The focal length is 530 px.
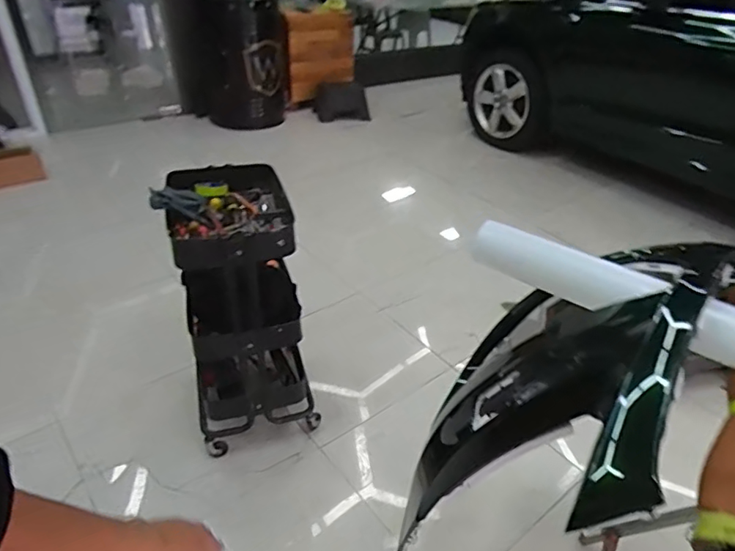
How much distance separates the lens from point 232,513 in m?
1.567

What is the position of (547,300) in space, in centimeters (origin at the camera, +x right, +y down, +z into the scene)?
(35.3, 4.9, 102.0)

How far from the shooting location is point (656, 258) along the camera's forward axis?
0.889 m

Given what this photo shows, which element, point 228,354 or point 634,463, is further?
point 228,354

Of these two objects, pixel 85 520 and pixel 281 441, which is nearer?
pixel 85 520

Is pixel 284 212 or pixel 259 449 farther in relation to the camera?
pixel 259 449

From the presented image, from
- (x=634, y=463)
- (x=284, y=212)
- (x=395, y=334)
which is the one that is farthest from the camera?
(x=395, y=334)

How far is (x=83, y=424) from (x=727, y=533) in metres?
1.826

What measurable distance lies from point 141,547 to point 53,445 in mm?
1467

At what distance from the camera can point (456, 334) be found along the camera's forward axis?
225.9cm

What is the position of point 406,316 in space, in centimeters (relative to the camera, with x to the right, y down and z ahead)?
(17.3, 17.9, 233.2)

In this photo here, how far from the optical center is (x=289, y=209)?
1.457 m

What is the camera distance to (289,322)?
1.488 meters

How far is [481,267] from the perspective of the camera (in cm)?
224.2

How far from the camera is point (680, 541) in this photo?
1.286 meters

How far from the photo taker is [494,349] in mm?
1096

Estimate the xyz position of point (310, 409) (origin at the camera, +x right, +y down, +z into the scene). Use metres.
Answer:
(-0.182, 0.436, 1.742)

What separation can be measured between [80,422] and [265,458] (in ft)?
2.078

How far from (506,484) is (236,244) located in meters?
1.014

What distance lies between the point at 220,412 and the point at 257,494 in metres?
0.275

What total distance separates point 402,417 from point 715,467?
122.5 cm

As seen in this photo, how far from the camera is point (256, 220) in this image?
4.798ft

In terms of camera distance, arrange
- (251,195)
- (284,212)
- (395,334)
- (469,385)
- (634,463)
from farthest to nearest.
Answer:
(395,334), (251,195), (284,212), (469,385), (634,463)
